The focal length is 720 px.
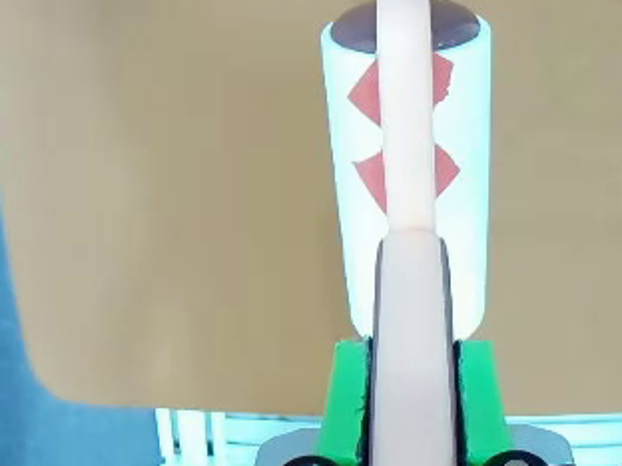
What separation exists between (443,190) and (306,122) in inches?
9.63

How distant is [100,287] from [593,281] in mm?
313

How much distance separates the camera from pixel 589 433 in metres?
0.589

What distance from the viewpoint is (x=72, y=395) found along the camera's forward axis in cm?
48.1

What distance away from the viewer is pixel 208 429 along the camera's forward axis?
1.950 feet

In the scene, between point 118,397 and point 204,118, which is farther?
point 118,397

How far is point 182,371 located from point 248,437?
150 millimetres

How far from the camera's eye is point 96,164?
414mm

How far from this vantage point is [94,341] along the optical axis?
1.521ft

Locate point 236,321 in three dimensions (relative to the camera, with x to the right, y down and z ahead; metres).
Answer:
(-0.048, 0.056, 0.455)

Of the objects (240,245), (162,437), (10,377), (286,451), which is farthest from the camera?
(10,377)

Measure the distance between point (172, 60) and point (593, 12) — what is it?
9.27 inches

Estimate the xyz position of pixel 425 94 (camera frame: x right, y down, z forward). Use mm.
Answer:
(23, -28, 145)

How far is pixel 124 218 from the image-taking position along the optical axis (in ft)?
1.400

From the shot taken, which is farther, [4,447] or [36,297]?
[4,447]

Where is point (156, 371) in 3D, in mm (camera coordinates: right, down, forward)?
(-104, 92, 472)

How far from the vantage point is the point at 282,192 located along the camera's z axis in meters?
0.417

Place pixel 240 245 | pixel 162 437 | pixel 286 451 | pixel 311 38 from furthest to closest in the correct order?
pixel 162 437
pixel 240 245
pixel 311 38
pixel 286 451

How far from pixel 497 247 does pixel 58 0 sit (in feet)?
0.967

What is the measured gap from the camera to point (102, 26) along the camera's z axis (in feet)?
1.246

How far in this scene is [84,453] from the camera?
64.20 inches

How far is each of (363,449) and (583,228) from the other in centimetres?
34.1

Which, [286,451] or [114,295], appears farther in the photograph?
[114,295]
